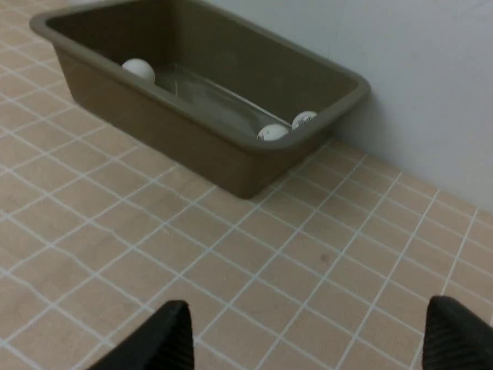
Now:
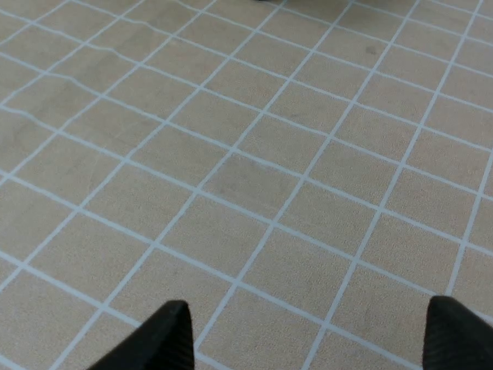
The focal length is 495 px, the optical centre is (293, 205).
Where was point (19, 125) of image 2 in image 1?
[20, 294]
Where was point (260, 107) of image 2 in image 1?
[226, 300]
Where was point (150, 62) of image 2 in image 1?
[142, 246]
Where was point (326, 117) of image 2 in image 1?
[280, 318]
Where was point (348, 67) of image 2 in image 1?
[304, 271]
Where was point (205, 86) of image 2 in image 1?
[184, 274]
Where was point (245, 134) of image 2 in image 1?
[210, 326]
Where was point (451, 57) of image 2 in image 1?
[388, 274]
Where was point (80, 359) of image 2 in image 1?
out of view
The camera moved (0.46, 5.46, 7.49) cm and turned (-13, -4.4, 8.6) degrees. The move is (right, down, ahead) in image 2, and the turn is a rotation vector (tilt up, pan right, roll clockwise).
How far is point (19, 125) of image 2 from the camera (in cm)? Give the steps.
Match in image 1: (20, 294)
Lens distortion: small
Corrected for the turn = (20, 294) rotated by (13, 4.4, -8.6) degrees = (80, 215)
Disparity in y = 215 - 125 = 90 px
Pixels from centre = 215 - 205 = 10 px
Depth = (focal length × move down - pixels from centre × move ahead) / disparity = (495 × 5.46 - 10 × 7.49) / 90 = (2702.7 - 74.9) / 90 = 2627.8 / 90 = 29.2 cm
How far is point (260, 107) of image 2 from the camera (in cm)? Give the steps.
Match in image 1: (226, 300)
Lens distortion: small
Corrected for the turn = (226, 300) rotated by (13, 4.4, -8.6) degrees = (272, 193)
Disparity in y = 193 - 107 = 86 px
Pixels from centre = 193 - 205 = -12 px
Depth = (focal length × move down - pixels from centre × move ahead) / disparity = (495 × 5.46 - (-12) × 7.49) / 86 = (2702.7 - (-89.88)) / 86 = 2792.58 / 86 = 32.5 cm
